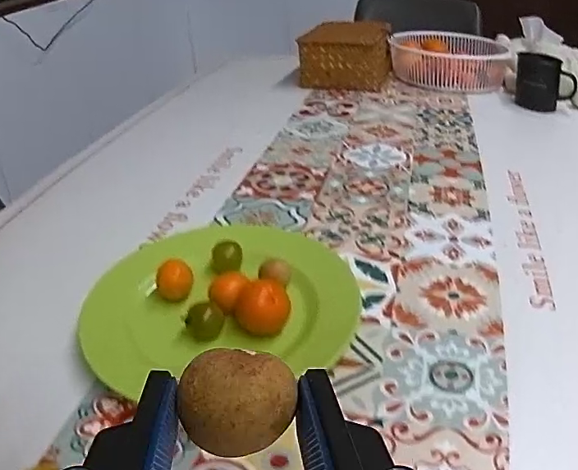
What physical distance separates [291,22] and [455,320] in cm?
176.2

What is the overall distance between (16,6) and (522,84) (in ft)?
3.868

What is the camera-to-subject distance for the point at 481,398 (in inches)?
12.30

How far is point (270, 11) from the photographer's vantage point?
1.883m

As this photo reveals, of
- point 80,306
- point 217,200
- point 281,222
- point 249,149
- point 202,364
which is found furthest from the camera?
point 249,149

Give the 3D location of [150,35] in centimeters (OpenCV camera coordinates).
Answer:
(-48.6, -72.5, 168.5)

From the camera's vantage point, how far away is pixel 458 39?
1031 mm

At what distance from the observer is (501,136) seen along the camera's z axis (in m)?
0.702

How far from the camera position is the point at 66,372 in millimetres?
346

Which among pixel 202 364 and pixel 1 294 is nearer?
pixel 202 364

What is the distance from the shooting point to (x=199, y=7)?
6.346 feet

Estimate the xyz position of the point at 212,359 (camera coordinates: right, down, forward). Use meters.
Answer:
(-0.018, 0.029, 0.115)

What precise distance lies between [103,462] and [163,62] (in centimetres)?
189.6

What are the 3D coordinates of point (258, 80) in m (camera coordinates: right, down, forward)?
(-0.059, -0.319, 1.012)

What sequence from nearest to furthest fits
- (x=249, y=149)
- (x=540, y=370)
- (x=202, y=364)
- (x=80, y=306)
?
1. (x=202, y=364)
2. (x=540, y=370)
3. (x=80, y=306)
4. (x=249, y=149)

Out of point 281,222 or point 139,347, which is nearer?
point 139,347

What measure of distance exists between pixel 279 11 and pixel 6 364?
183.0 centimetres

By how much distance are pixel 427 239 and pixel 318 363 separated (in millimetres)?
208

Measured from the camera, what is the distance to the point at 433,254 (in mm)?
458

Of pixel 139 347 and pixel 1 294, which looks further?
pixel 1 294

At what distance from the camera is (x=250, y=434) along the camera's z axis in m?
0.108

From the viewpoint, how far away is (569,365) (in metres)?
0.329

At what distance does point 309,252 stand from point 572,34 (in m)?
2.261
